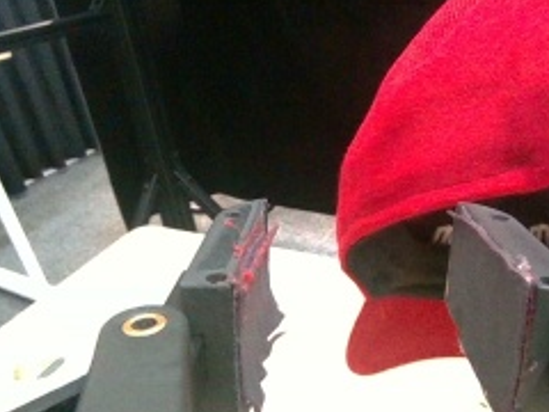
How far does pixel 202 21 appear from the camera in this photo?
1.478m

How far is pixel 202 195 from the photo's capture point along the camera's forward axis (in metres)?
1.645

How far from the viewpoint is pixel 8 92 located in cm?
227.5

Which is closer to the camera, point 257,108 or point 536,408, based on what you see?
point 536,408

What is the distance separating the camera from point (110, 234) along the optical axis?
6.356 feet

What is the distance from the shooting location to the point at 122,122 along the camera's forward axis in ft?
5.108

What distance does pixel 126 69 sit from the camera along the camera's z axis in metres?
1.474

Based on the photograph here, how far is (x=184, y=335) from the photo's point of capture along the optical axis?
6.8 cm

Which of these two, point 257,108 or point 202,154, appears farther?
point 202,154

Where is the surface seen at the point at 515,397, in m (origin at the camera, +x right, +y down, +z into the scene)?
(0.039, 0.031, 0.075)

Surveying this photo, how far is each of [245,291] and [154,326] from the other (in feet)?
0.051

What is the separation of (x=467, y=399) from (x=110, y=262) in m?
0.452

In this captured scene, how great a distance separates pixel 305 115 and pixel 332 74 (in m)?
0.159

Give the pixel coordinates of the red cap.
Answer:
[540, 101]

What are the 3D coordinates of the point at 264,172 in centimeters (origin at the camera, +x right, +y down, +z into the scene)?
(-3.0, -10.8, 165.3)

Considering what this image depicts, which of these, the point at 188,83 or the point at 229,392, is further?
the point at 188,83

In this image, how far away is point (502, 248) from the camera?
0.084 meters

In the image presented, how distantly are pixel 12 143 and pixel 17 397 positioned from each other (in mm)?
2158
